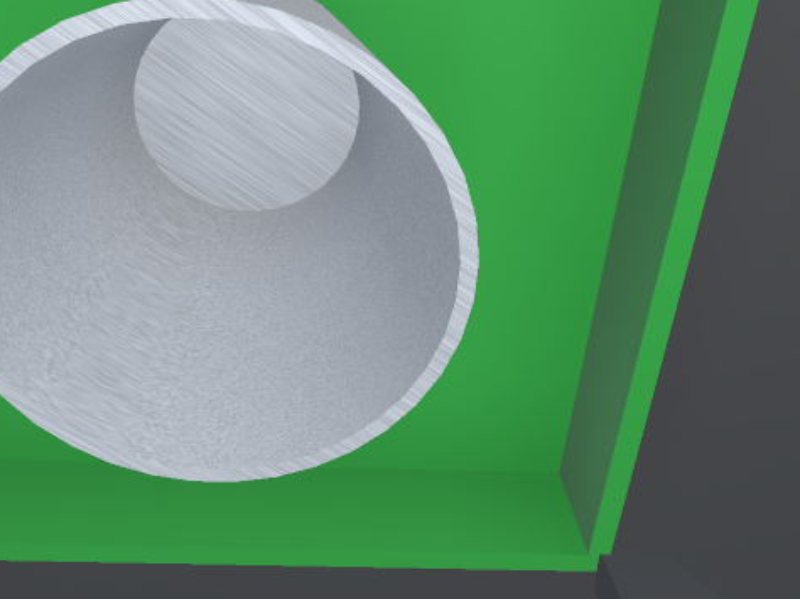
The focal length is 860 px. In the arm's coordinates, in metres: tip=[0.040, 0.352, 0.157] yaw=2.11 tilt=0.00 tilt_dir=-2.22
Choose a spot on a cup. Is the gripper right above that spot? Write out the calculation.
Cup: at (203, 235)
Spot straight below the gripper: (273, 127)
Gap right in the image ≈ -0.018 m
Gap up in the image ≈ -0.023 m
Image right, in the arm's axes = (cos(yaw), sin(yaw)) = (cos(2.11), sin(2.11)) = (-0.513, 0.858)
Image up, in the arm's axes = (-sin(yaw), cos(yaw)) = (-0.858, -0.513)
Move = gap right × image right + gap up × image up = -0.018 × (-0.513, 0.858) + (-0.023) × (-0.858, -0.513) = (0.029, -0.004) m
Goal = tip + move = (0.040, 0.352) + (0.029, -0.004) = (0.069, 0.348) m
Length of the move = √(0.029² + (-0.004)²) = 0.029 m
Lined up (within 0.02 m)? 0.029 ≥ 0.02, so no
